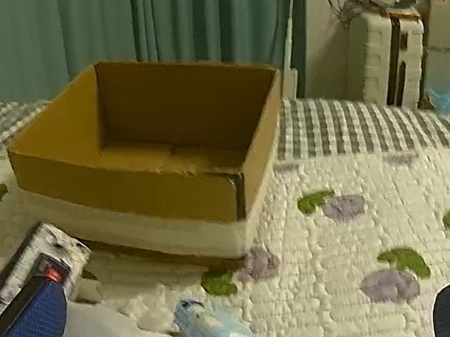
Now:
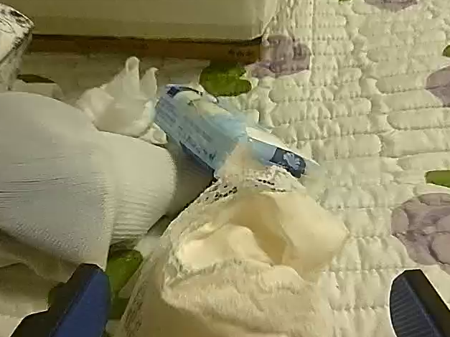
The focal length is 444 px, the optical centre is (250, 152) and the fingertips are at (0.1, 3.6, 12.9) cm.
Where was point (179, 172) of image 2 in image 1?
out of view
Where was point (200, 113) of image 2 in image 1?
[204, 324]
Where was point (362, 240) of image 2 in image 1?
out of view
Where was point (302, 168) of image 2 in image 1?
out of view
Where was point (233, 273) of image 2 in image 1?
out of view
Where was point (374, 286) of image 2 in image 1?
out of view
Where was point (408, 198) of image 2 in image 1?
out of view
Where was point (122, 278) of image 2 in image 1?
out of view
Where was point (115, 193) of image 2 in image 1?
out of view
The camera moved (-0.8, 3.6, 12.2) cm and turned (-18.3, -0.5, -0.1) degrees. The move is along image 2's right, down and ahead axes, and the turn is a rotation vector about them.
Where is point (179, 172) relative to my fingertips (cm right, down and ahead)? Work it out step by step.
In image 1: out of view, so can't triangulate
Depth by eye ≈ 16.6 cm
Right of the camera = (x - centre x) * depth / focal length = (179 - 250) * 16.6 / 444 = -2.7 cm
Down from the camera = (y - centre y) * depth / focal length = (172 - 152) * 16.6 / 444 = 0.7 cm
Offset = (right, down, depth) - fingertips = (-2.7, 0.7, 16.6) - (0.1, 3.6, 12.9) = (-2.8, -2.9, 3.7) cm
Is that point where the fingertips would close? no
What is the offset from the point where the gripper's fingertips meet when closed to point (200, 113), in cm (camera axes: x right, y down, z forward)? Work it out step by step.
In image 1: (204, 324)
Lens distortion: too large to triangulate
Depth by eye ≈ 17.0 cm
Right of the camera = (x - centre x) * depth / focal length = (200 - 250) * 17.0 / 444 = -1.9 cm
Down from the camera = (y - centre y) * depth / focal length = (113 - 152) * 17.0 / 444 = -1.5 cm
Offset = (right, down, depth) - fingertips = (-1.9, -1.5, 17.0) - (0.1, 3.6, 12.9) = (-2.0, -5.1, 4.1) cm
Is that point where the fingertips would close? no
